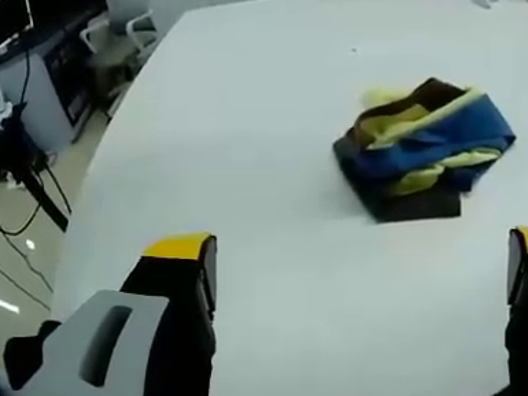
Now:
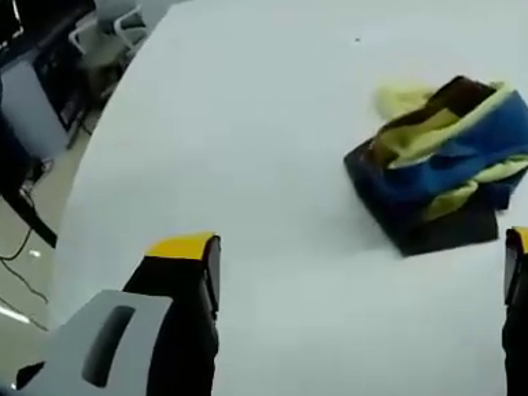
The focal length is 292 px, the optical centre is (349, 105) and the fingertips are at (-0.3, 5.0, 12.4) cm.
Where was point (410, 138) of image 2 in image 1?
[386, 126]
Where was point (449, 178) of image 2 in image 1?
[417, 160]
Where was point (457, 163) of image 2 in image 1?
[424, 148]
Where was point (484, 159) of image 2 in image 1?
[450, 147]
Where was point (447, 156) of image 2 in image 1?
[414, 141]
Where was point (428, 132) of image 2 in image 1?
[402, 122]
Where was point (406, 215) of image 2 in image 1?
[380, 188]
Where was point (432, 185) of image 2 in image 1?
[402, 164]
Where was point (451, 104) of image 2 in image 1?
[423, 101]
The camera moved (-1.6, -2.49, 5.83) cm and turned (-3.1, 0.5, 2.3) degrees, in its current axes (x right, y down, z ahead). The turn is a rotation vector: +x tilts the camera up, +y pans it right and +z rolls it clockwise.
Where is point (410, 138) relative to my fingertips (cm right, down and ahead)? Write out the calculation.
Match in image 1: (386, 126)
Lens distortion: small
Without the rotation = (386, 126) rotated by (3.1, -0.5, -2.3) degrees = (384, 109)
Parallax in y = 109 - 138 = -29 px
Pixels from centre = 109 - 105 = 4 px
Depth = (focal length · move down - pixels from centre · move ahead) / parallax = (292 · (-2.49) - 4 · 5.83) / (-29) = (-727.08 - 23.32) / (-29) = -750.4 / (-29) = 25.9 cm
Right of the camera = (x - centre x) · depth / focal length = (410 - 349) · 25.9 / 292 = 5.4 cm
Down from the camera = (y - centre y) · depth / focal length = (138 - 105) · 25.9 / 292 = 2.9 cm
Offset = (right, down, depth) - fingertips = (5.4, 2.9, 25.9) - (-0.3, 5.0, 12.4) = (5.7, -2.1, 13.5) cm
Between the fingers? no
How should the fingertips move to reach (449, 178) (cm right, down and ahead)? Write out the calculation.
Match in image 1: (417, 160)
Lens distortion: too large to triangulate
Estimated depth ≈ 22.9 cm
Right of the camera ≈ 8.3 cm
Down from the camera ≈ 6.1 cm
Offset = (right, down, depth) - fingertips = (8.3, 6.1, 22.9) - (-0.3, 5.0, 12.4) = (8.6, 1.1, 10.5) cm
Between the fingers? no
